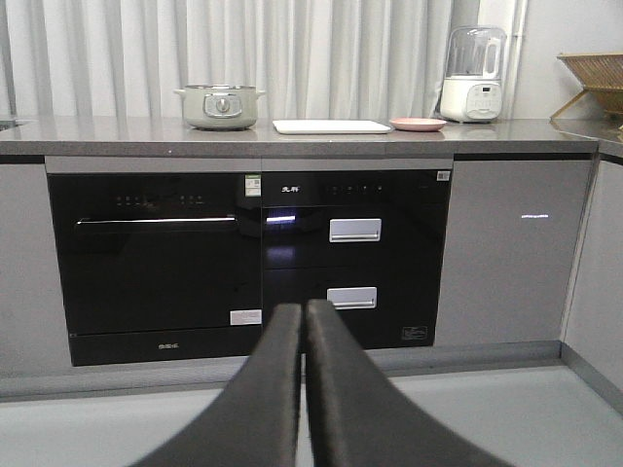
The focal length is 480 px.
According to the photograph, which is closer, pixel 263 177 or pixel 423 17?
pixel 263 177

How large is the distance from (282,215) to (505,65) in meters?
1.245

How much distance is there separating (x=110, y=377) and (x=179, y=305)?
338 millimetres

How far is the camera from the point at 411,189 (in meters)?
1.489

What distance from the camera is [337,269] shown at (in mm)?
1543

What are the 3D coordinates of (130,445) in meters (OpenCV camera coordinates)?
(-0.484, 0.664, 1.382)

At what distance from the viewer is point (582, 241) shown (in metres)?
1.604

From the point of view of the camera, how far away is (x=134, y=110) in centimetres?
192.9

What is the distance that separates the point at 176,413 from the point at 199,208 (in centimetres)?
64.2

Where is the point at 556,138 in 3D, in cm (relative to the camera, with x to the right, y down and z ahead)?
(80.6, -23.5, 152.8)

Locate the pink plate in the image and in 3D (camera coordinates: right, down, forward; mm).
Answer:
(418, 123), at (403, -309, 1653)

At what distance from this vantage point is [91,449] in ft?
4.465

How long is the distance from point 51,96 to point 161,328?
1045mm

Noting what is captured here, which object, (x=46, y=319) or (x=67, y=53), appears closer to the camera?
(x=46, y=319)

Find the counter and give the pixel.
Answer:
[118,134]

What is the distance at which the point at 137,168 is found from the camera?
1359 millimetres

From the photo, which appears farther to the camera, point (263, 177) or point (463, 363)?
point (463, 363)

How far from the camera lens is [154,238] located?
1421 mm

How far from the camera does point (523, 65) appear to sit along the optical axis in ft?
6.715
